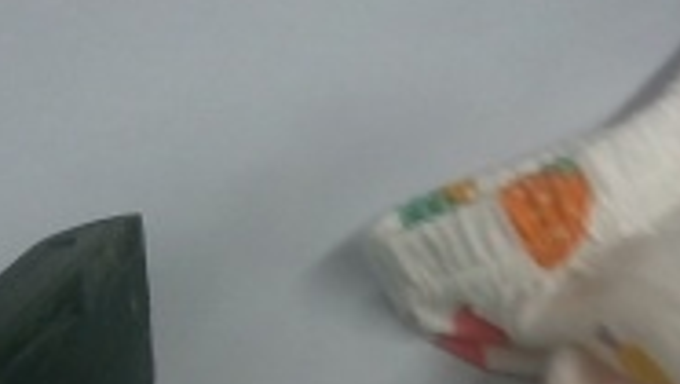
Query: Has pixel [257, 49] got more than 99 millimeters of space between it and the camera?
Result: Yes
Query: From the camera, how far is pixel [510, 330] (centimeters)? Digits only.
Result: 16.2
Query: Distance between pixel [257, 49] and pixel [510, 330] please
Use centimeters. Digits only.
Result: 9.3
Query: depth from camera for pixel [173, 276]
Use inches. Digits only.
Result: 6.7
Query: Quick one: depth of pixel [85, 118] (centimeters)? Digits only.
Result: 18.7
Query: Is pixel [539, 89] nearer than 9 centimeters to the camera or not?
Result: No
